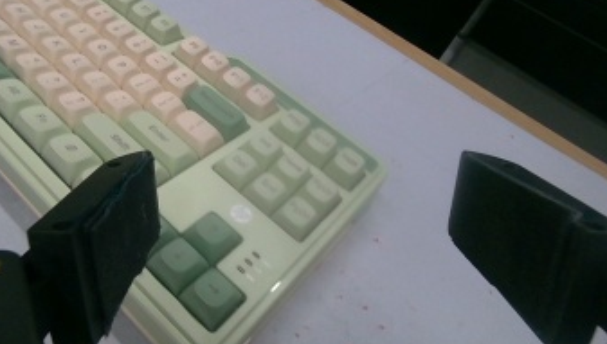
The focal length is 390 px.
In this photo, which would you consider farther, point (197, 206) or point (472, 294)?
point (472, 294)

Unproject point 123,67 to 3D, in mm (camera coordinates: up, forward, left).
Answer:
(59, 211, 101)

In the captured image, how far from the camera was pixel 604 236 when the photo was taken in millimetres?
69

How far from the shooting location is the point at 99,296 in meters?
0.069

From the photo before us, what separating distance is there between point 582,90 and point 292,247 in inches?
64.04

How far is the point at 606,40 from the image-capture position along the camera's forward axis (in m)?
1.318

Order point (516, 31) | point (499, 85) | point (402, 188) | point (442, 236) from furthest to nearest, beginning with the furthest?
point (499, 85)
point (516, 31)
point (402, 188)
point (442, 236)

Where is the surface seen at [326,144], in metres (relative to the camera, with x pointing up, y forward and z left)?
(0.015, 0.215, -0.012)

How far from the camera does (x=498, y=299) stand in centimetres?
24.0

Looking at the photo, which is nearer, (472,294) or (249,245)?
(249,245)

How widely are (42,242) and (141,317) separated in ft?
0.316

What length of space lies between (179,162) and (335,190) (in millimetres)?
78

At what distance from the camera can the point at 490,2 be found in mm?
1468

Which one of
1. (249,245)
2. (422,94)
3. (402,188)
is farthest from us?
(422,94)

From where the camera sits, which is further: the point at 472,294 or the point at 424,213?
the point at 424,213

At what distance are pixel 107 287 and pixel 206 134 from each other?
13.3cm

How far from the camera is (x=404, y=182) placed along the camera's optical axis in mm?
284

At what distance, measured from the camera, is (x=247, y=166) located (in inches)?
7.57

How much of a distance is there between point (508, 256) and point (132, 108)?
178 millimetres

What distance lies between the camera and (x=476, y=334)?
0.711 feet

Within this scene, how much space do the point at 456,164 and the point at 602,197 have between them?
0.517ft

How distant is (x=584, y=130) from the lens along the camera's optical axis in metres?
1.482

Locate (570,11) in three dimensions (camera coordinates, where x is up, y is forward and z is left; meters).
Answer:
(0.530, 1.344, -0.876)
